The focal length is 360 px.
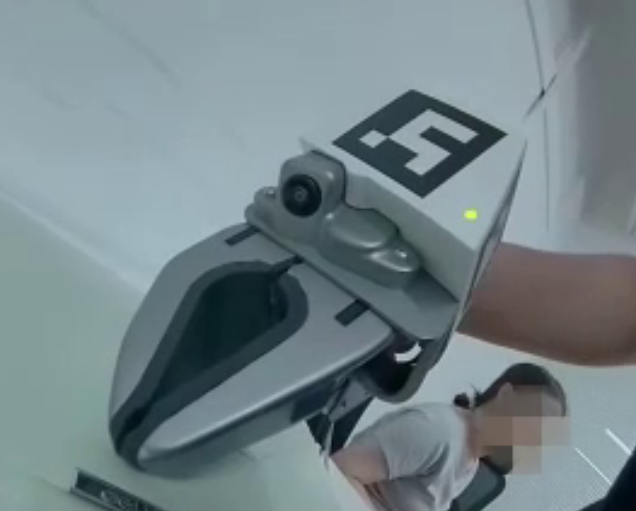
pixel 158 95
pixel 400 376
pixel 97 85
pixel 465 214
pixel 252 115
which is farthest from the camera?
pixel 252 115

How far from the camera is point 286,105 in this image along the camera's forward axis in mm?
742

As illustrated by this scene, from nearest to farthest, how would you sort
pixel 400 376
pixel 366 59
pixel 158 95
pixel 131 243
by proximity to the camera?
pixel 400 376
pixel 158 95
pixel 131 243
pixel 366 59

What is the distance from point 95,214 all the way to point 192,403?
0.579 meters

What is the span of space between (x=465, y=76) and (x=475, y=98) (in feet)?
0.307

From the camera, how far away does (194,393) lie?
107 mm

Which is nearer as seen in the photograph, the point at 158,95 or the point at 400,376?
the point at 400,376

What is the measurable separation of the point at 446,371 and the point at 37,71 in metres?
2.080

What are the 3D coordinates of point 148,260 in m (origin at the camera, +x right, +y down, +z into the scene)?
(-0.320, -0.001, 0.660)

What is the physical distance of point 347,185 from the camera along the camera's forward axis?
0.512 feet

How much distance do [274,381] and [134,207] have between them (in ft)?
1.951

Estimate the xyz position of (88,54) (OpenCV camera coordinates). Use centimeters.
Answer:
(-31.3, -32.7, 47.0)

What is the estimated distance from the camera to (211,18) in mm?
579

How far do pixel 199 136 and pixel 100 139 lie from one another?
0.178m

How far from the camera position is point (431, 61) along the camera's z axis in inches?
37.87

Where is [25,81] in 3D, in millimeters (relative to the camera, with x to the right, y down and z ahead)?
(-391, -286, 417)

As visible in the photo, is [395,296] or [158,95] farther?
[158,95]

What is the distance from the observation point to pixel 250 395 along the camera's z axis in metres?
0.110

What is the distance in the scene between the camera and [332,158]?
160 millimetres

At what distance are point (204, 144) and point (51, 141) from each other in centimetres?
26.8

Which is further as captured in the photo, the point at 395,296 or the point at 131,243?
the point at 131,243

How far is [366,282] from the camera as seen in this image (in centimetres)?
14.9

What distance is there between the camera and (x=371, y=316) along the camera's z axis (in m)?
0.141
